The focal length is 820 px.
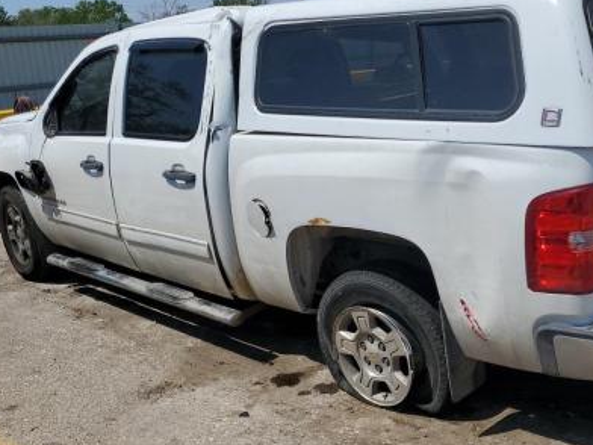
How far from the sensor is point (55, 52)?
76.0ft

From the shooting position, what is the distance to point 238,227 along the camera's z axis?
4.46 m

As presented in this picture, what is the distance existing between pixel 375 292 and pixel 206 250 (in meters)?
1.21

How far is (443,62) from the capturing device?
3504 millimetres

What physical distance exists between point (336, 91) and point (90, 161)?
86.9 inches

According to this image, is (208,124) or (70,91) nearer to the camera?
(208,124)

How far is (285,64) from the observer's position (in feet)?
13.9

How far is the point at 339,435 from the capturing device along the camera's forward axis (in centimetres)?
398

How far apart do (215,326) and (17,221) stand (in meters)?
2.26

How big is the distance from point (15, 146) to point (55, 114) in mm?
639

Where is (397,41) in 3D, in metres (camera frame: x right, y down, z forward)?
(0.46, -0.82, 3.70)

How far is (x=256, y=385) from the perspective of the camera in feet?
15.3

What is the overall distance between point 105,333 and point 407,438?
2.60 meters

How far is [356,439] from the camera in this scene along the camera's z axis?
3.92 metres

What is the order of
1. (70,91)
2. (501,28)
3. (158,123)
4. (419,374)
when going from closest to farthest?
1. (501,28)
2. (419,374)
3. (158,123)
4. (70,91)

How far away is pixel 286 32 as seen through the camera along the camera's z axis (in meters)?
4.25

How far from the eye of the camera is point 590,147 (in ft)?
9.76

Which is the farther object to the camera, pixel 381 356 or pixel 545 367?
pixel 381 356

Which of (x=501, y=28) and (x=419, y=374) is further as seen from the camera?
(x=419, y=374)

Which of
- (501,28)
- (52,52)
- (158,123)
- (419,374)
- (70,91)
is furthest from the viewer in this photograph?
(52,52)

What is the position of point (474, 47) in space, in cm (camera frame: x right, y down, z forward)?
(74, -73, 338)

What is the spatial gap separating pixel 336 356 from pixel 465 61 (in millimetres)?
1693

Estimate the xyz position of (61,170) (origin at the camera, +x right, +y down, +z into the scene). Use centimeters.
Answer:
(-163, -36, 592)
